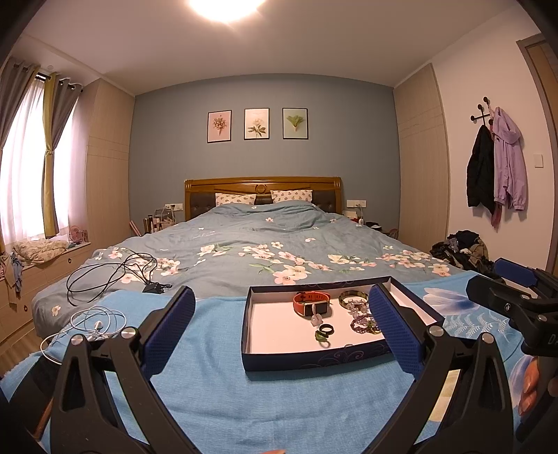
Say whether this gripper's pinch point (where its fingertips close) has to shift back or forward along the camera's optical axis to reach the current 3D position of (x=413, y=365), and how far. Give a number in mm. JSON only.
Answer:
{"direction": "back", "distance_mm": 74}

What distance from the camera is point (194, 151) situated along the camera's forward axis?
2323mm

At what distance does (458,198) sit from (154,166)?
3384mm

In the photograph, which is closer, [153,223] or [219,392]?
[219,392]

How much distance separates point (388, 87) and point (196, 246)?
3040 millimetres

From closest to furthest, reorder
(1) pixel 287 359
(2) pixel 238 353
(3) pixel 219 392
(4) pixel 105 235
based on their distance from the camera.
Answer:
(3) pixel 219 392, (1) pixel 287 359, (2) pixel 238 353, (4) pixel 105 235

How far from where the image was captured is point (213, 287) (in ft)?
1.828

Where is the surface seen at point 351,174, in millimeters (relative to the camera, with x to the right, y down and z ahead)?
(838, -610, 2429)

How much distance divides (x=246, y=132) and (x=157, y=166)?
120.7 centimetres

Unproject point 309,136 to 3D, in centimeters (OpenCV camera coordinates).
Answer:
(33.0, -104.4, 234.6)

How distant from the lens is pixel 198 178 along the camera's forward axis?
237.5cm

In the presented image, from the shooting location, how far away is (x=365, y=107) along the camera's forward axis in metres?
2.301

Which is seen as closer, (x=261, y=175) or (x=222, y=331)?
(x=222, y=331)

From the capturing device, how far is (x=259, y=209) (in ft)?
6.813

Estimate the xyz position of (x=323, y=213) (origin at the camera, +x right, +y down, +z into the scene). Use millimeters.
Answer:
(402, -116, 2055)

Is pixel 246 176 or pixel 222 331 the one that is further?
pixel 246 176

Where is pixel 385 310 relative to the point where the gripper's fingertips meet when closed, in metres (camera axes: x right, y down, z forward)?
(0.048, 0.004, -0.045)

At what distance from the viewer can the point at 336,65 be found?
194.7 cm

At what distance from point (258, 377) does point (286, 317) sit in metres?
0.139

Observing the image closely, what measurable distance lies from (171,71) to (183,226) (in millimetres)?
1945

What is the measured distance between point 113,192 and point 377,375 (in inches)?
115.11

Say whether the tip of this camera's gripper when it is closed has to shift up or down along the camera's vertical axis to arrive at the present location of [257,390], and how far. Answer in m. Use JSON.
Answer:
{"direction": "down", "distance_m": 0.148}

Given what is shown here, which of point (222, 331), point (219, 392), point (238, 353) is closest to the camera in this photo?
point (219, 392)

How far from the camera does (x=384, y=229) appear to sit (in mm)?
2554

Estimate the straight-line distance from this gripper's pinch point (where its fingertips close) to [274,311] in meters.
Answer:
0.258

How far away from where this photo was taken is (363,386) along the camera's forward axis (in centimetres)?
18.0

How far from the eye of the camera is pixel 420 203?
2.060 m
